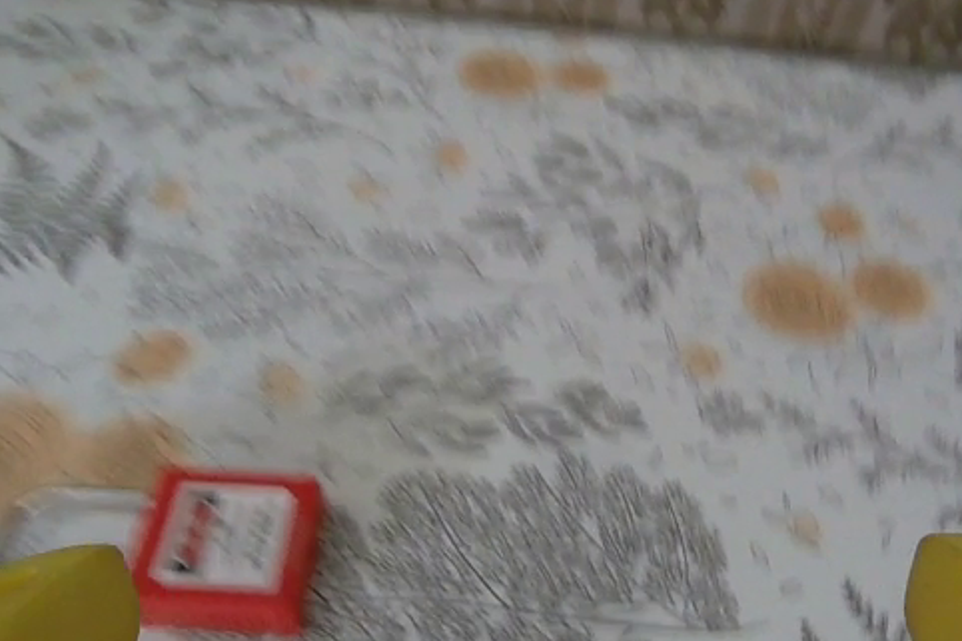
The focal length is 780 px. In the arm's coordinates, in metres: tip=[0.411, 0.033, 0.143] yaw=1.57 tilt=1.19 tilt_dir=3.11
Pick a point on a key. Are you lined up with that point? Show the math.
Key: at (228, 548)
Going straight down, the gripper lands: below the picture
Error right in the picture ≈ -0.068 m
Error up in the picture ≈ 0.050 m
Picture right, in the arm's axes = (cos(yaw), sin(yaw)) = (cos(1.57), sin(1.57)) = (0.001, 1.000)
Picture up, in the arm's axes = (-sin(yaw), cos(yaw)) = (-1.000, 0.001)
Move = error right * picture right + error up * picture up = -0.068 * (0.001, 1.000) + 0.050 * (-1.000, 0.001) = (-0.050, -0.068) m
Goal = tip + move = (0.411, 0.033) + (-0.050, -0.068) = (0.361, -0.035) m
Distance to move = sqrt((-0.050)^2 + (-0.068)^2) = 0.084 m
Lined up (within 0.02 m)? 0.084 >= 0.02, so no
